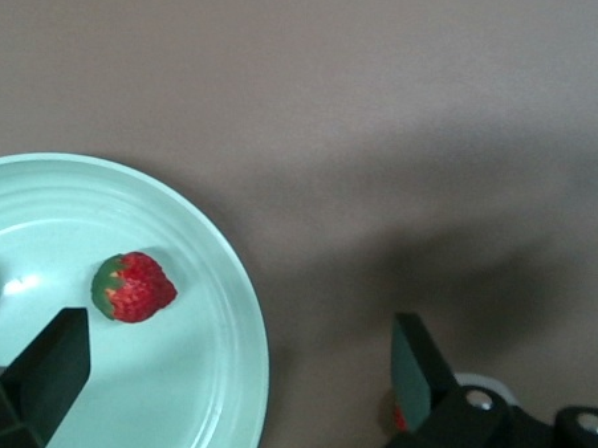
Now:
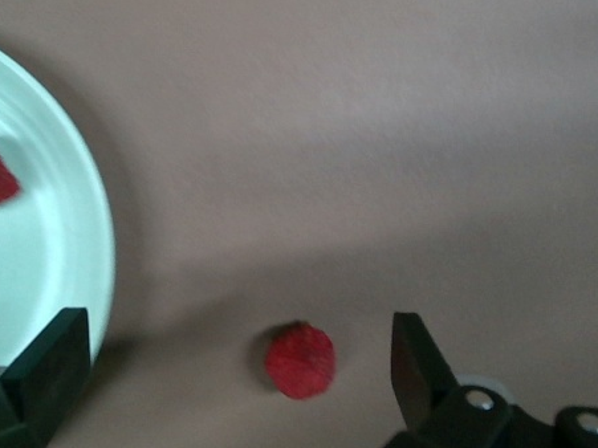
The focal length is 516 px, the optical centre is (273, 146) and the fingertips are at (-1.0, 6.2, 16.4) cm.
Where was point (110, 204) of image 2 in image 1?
[258, 300]
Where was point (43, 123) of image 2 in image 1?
[190, 234]
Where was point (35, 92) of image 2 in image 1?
[184, 208]
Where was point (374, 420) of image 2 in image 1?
out of view
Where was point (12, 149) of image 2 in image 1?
[164, 257]
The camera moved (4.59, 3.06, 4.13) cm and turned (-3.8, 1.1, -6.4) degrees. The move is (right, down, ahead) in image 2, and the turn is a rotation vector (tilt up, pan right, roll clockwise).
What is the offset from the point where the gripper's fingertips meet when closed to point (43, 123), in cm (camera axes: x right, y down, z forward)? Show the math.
Match in image 1: (190, 234)
Lens distortion: small
Without the rotation = (190, 234) rotated by (3.8, -1.1, 6.4) degrees = (173, 189)
Disparity in x = 173 − 43 = 130 px
Pixels from centre = 173 − 273 = -100 px
Depth = (focal length × move right − pixels from centre × move ahead) / disparity = (516 × 4.59 − (-100) × 4.13) / 130 = (2368.44 − (-413)) / 130 = 2781.44 / 130 = 21.4 cm
Right of the camera = (x − centre x) × depth / focal length = (43 − 273) × 21.4 / 516 = -9.5 cm
Down from the camera = (y − centre y) × depth / focal length = (123 − 146) × 21.4 / 516 = -1.0 cm
From the fingertips = (right, down, depth) − fingertips = (-9.5, -1.0, 21.4) − (-1.0, 6.2, 16.4) = (-8.5, -7.2, 5.0) cm
Between the fingers? no
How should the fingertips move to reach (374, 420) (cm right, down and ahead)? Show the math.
Match in image 1: out of view, so can't triangulate
Depth by eye ≈ 24.6 cm
Right of the camera ≈ 4.9 cm
Down from the camera ≈ 13.2 cm
From the fingertips = (right, down, depth) − fingertips = (4.9, 13.2, 24.6) − (-1.0, 6.2, 16.4) = (5.9, 7.0, 8.2) cm
Between the fingers? no
